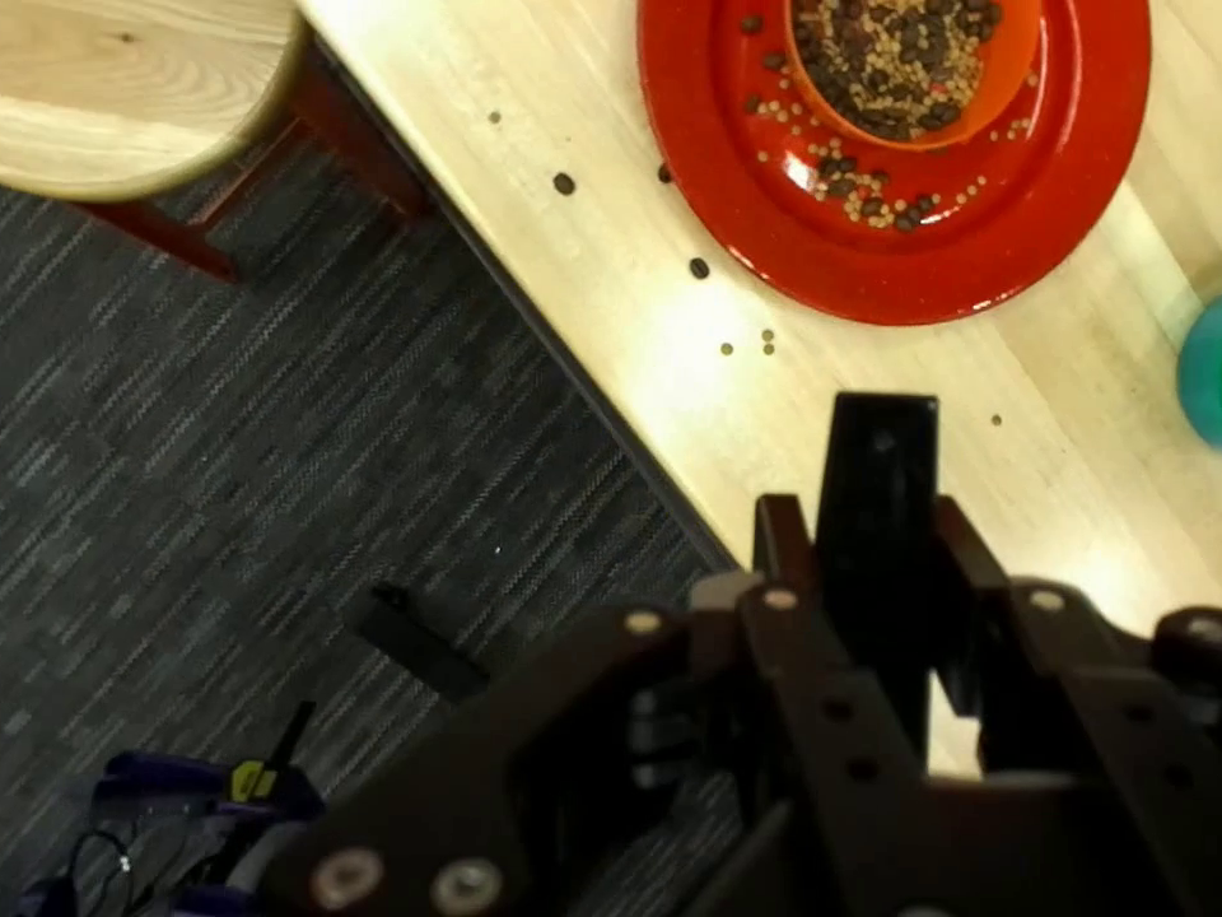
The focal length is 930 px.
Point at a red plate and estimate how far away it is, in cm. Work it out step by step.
Location: (928, 275)
Edges: (667, 162), (1128, 162)
Apparent size = 1128 − 667 = 461 px
True size ≈ 23.8 cm
Distance = focal length × true size / apparent size = 930 × 23.8 / 461 = 48.0 cm
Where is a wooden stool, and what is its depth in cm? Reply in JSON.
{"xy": [91, 99], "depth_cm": 69.2}
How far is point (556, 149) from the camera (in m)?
0.45
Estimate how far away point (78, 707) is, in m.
1.40
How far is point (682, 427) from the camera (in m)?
0.47
